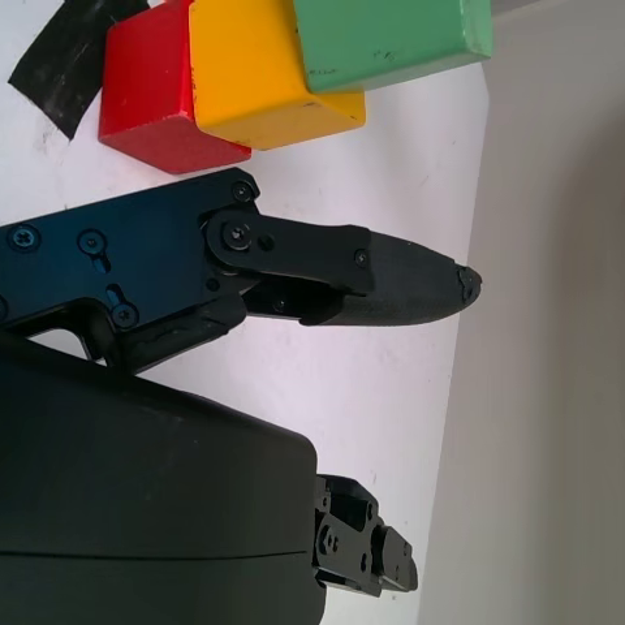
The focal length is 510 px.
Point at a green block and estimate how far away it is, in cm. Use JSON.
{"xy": [363, 44], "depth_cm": 15.9}
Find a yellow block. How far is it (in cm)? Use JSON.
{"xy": [254, 103], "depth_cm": 17.8}
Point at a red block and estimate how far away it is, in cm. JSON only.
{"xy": [147, 113], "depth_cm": 19.7}
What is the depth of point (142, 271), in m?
0.08
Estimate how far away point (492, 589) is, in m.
0.60
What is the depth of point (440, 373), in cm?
67.6
